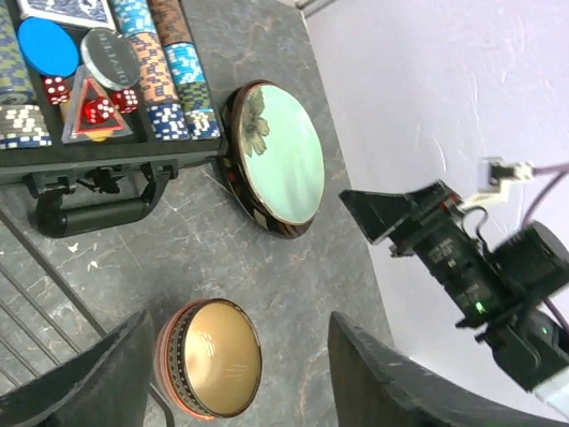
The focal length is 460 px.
Operator: Can you tell me the distance from the gripper's fingers to the tan bowl at column 209, row 348? (in m) Answer in JSON.
Robot: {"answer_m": 0.348}
